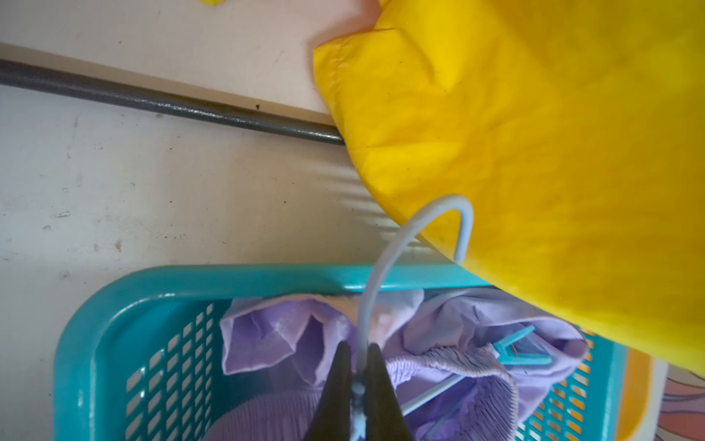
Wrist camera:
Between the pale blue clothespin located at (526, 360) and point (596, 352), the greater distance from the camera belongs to point (596, 352).
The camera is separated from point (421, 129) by 162 millimetres.
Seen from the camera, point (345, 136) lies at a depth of 178 millimetres.
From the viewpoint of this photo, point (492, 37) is 132 millimetres away.
